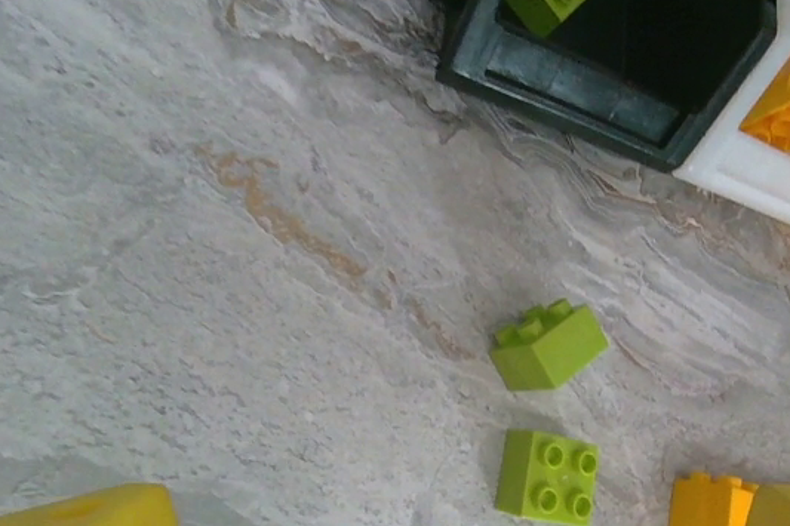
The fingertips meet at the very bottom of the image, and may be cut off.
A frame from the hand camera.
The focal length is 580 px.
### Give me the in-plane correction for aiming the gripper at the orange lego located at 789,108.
Right by 0.165 m / up by 0.033 m.

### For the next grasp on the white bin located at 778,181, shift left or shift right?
Right.

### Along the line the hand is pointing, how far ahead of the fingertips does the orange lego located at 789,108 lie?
0.234 m.

